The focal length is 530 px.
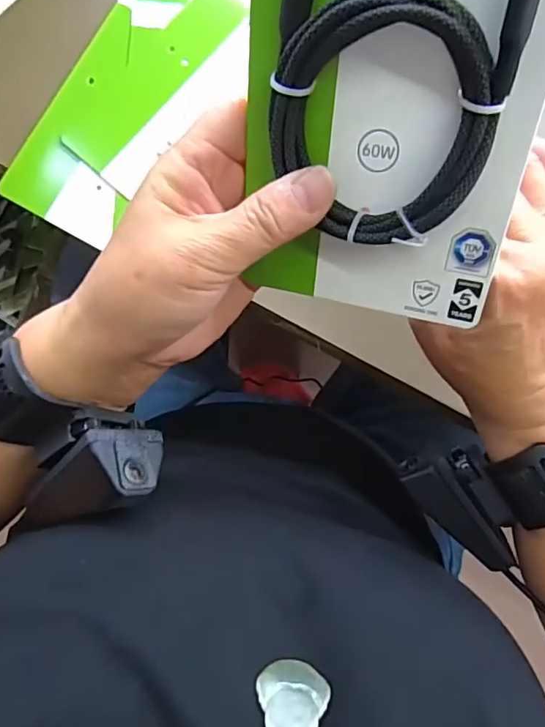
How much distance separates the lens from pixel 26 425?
225mm

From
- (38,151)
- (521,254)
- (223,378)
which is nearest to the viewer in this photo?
(521,254)

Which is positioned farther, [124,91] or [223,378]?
[223,378]

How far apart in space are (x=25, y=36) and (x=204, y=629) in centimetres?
33.6

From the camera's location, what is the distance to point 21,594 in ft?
0.617

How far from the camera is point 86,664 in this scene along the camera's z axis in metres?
0.165

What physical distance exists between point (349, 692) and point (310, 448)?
0.735 ft

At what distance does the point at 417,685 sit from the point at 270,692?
5.0 cm

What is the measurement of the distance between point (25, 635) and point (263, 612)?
79 millimetres

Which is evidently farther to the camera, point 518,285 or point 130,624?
point 518,285

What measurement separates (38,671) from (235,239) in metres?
0.148

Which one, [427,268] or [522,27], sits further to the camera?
[427,268]

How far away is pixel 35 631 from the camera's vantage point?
6.86 inches

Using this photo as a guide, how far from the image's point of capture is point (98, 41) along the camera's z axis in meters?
0.309

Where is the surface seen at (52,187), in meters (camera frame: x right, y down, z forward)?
(-0.127, -0.102, 0.305)

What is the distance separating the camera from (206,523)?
228mm

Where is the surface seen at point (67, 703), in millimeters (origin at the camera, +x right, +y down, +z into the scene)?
(-58, 96, 157)

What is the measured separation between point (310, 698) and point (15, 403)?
153mm

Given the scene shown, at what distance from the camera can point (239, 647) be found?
18.8cm

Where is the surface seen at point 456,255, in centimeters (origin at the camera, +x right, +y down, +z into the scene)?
(6.9, -4.1, 19.7)

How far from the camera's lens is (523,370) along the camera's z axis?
0.217 meters

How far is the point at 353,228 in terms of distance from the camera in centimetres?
19.2

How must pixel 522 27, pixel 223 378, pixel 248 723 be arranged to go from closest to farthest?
1. pixel 522 27
2. pixel 248 723
3. pixel 223 378
